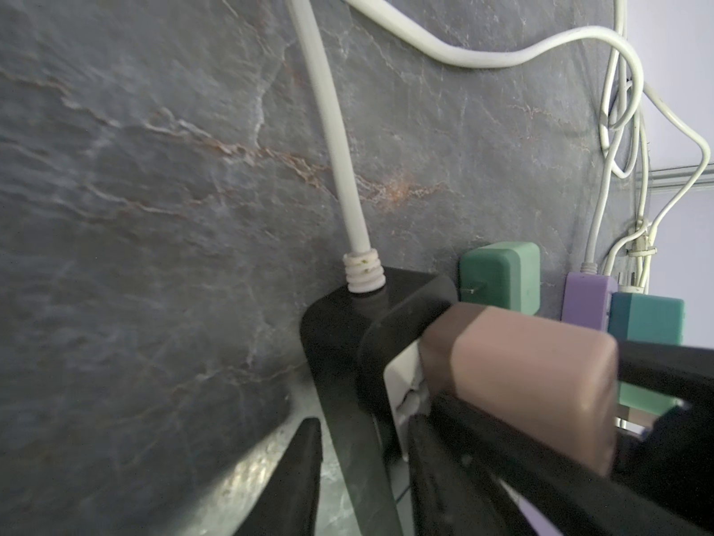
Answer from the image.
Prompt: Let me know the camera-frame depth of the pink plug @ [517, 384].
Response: 7.4 centimeters

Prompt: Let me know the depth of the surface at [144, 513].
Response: 7.9 centimeters

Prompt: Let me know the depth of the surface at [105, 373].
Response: 7.2 centimeters

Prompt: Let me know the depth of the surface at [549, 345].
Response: 7.6 centimeters

